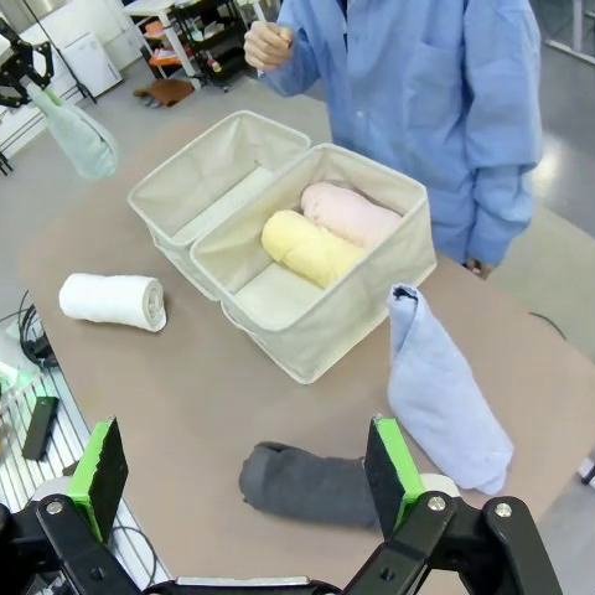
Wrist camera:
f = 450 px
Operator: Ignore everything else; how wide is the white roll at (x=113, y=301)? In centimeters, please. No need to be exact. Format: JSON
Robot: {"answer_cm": 8}
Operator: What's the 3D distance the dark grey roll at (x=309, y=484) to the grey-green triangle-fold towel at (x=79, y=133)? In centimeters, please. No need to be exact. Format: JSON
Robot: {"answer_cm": 59}
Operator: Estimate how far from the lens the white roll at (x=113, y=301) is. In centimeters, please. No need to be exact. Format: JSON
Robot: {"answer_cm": 74}
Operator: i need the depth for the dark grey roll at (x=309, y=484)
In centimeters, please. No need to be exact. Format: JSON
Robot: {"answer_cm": 46}
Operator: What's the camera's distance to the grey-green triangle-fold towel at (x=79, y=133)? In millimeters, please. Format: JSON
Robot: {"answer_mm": 630}
